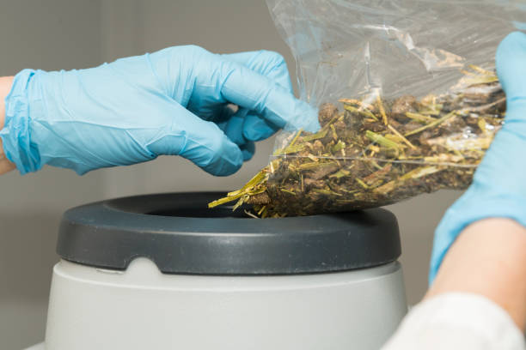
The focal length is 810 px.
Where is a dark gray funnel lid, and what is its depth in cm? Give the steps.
Location: (222, 238)
Endpoints: (59, 231), (400, 246)
Apparent span = √((400 - 59)² + (246 - 231)²) = 341 px
True span ≈ 23.0 cm
Depth = focal length × true span / apparent span = 810 × 23.0 / 341 = 54.6 cm
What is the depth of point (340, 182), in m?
0.552
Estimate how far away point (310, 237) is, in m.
0.540
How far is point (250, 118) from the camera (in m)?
0.731
